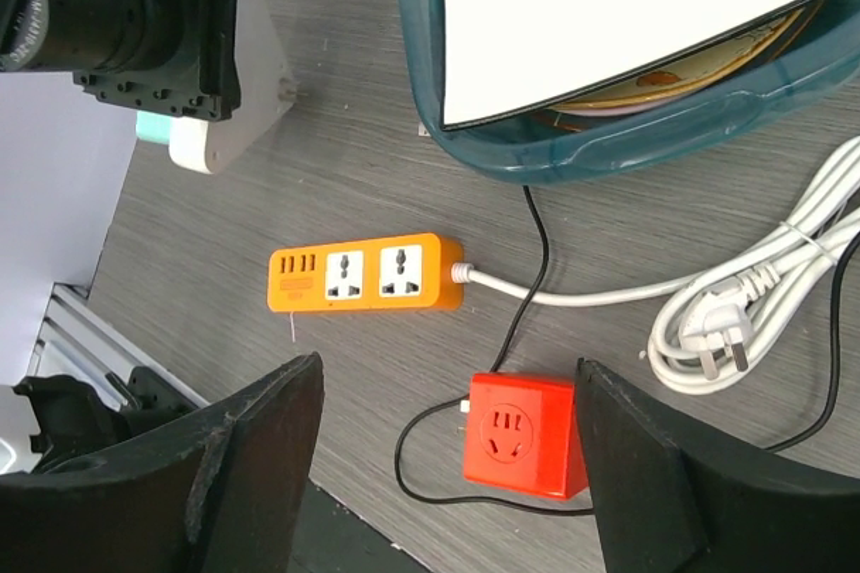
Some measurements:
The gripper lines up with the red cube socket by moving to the right.
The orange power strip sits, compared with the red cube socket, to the left in the photo.
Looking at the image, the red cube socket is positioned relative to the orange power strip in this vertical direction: down.
